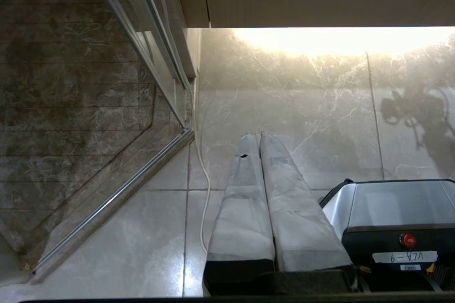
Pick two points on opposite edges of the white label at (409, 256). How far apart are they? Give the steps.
True size: about 12.6 cm
Opposite edges: (373, 258), (437, 256)
Size in pixels = sqrt((437 - 373)^2 + (258 - 256)^2) = 64 px
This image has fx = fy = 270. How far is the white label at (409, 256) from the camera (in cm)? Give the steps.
Distance = focal length * true size / size in pixels = 270 * 12.6 / 64 = 53.2 cm
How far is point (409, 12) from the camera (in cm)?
64.1
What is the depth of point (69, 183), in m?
0.798
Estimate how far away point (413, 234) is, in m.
0.538
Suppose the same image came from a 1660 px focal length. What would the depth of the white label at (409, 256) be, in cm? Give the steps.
Distance = focal length * true size / size in pixels = 1660 * 12.6 / 64 = 326.8 cm
